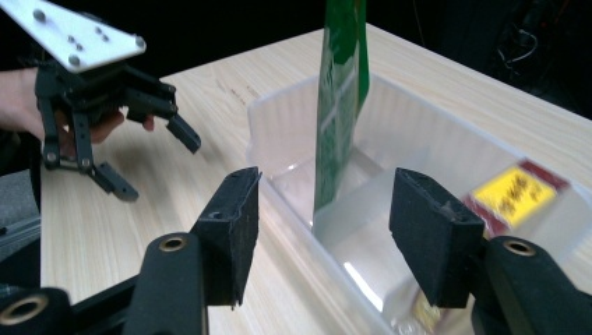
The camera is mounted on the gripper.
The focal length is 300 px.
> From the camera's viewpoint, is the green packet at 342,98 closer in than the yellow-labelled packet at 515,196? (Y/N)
N
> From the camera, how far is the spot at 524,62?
1435 mm
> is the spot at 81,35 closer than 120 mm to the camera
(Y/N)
N
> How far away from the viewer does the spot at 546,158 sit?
333 mm
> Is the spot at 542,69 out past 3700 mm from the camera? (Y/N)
N
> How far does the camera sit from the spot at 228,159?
357 mm
